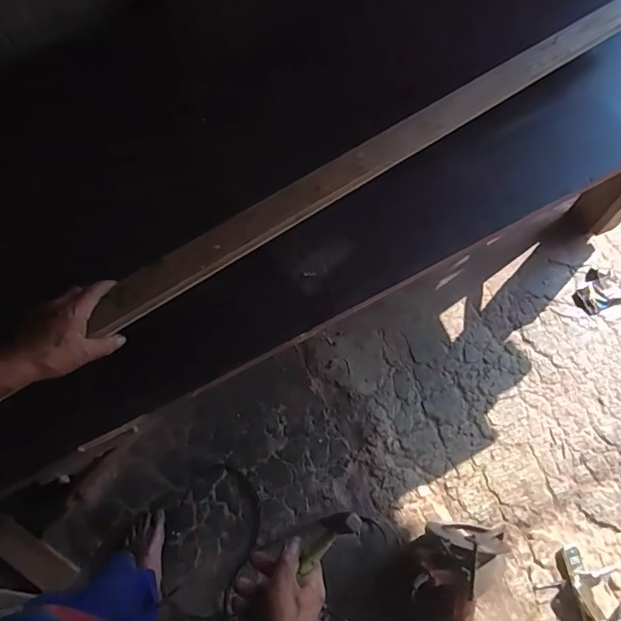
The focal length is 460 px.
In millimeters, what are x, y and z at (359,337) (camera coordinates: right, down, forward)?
(154, 87, 1436)

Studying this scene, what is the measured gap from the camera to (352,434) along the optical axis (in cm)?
132.5

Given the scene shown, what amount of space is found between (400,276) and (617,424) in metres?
1.04

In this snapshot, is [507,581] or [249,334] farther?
[507,581]

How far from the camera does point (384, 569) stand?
1.14m

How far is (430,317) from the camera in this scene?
4.797 feet

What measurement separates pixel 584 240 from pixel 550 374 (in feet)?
1.64

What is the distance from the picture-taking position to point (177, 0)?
3.335ft

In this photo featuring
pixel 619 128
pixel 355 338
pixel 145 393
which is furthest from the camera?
pixel 355 338

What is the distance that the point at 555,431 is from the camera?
131.0 centimetres

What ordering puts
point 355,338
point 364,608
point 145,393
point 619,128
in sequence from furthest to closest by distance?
1. point 355,338
2. point 364,608
3. point 619,128
4. point 145,393

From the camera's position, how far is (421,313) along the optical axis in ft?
4.83

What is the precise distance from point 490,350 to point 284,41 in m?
1.03

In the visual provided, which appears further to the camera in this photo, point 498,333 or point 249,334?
point 498,333

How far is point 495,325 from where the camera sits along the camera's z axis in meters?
1.47

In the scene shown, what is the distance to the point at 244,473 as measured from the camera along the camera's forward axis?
1286 mm

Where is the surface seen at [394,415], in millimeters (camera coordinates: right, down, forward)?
(248, 308, 1336)

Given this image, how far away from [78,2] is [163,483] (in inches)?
45.75

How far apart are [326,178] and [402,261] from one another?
0.17 metres

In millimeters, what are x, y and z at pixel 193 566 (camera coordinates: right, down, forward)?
(-305, 667, 1180)

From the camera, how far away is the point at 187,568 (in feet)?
3.86

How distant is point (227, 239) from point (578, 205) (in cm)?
141.8
